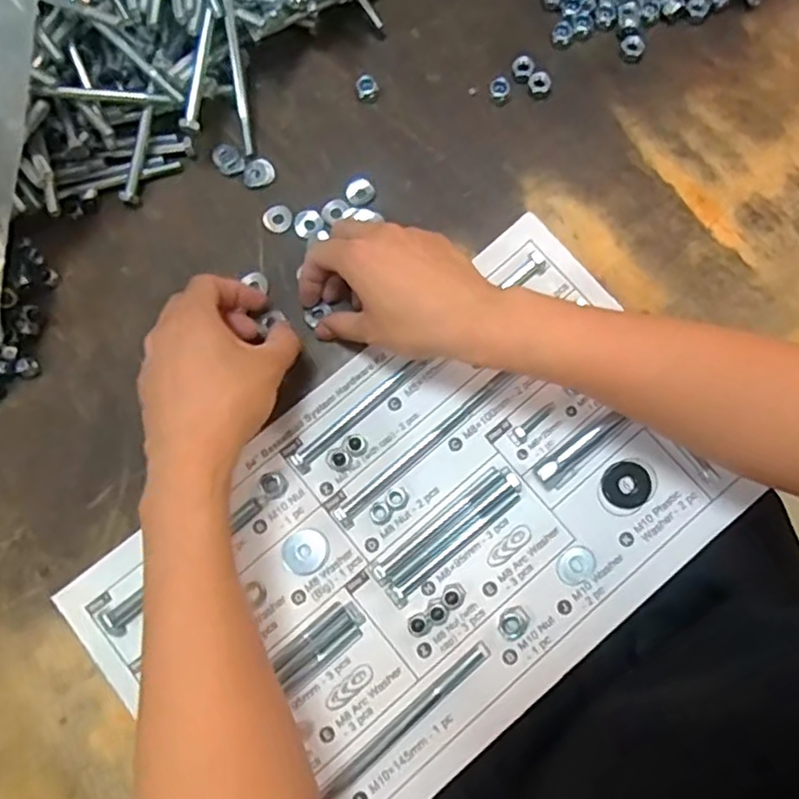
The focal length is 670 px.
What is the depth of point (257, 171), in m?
0.475
